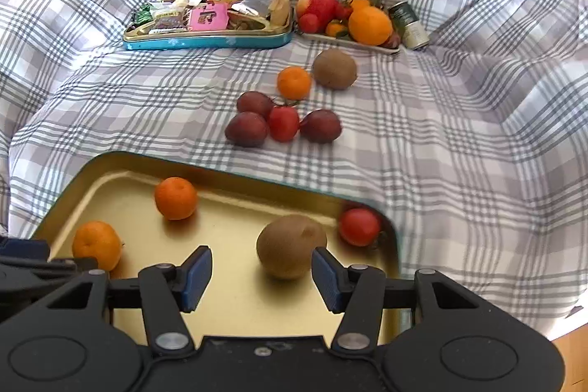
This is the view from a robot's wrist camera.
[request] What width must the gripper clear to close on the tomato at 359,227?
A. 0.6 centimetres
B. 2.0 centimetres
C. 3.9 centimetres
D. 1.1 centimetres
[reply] C
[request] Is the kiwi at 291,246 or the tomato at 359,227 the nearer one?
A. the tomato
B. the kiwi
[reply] B
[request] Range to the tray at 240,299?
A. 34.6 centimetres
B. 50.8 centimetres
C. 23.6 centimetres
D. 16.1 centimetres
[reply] C
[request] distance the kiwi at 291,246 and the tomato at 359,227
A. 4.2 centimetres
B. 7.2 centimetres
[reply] B
